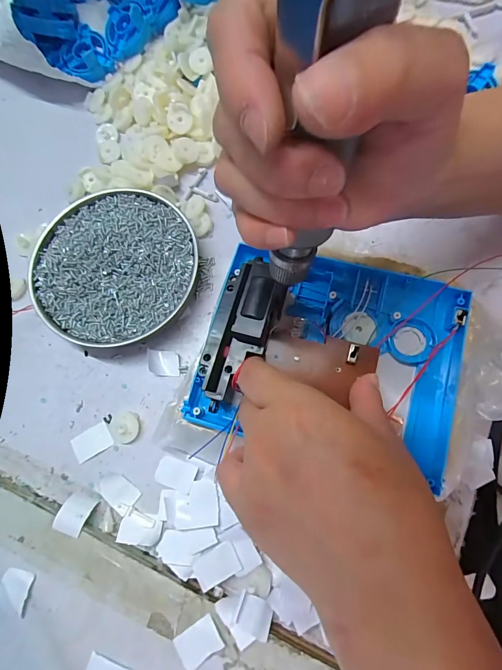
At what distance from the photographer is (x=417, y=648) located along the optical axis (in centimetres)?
11.5

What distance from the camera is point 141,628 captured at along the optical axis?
0.741 ft

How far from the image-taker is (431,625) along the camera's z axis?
11.7 centimetres

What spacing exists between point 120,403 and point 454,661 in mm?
240

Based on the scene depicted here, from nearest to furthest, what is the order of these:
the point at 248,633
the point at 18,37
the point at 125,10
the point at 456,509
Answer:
the point at 248,633
the point at 456,509
the point at 18,37
the point at 125,10

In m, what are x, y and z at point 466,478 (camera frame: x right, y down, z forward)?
(0.149, 0.099, 0.243)

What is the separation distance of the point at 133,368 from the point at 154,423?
48 mm

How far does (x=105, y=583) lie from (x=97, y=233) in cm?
25.5

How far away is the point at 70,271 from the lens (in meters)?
0.282

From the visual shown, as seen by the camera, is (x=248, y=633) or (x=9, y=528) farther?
(x=9, y=528)

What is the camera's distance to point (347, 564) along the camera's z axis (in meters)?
0.131

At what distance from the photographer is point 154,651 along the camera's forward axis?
0.222 m

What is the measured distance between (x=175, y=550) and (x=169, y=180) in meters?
0.293

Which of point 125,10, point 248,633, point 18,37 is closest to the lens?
point 248,633

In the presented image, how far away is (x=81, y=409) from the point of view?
0.910ft

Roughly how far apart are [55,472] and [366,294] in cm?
26.5

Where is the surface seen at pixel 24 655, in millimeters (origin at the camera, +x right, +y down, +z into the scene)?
(-147, 209, 228)

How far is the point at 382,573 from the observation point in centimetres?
12.5

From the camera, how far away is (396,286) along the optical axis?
24.5cm

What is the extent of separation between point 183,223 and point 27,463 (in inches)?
8.76

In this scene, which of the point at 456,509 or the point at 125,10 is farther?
the point at 125,10

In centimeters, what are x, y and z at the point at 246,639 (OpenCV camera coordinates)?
(-0.3, 18.7, 21.6)

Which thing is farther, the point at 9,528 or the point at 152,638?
the point at 9,528
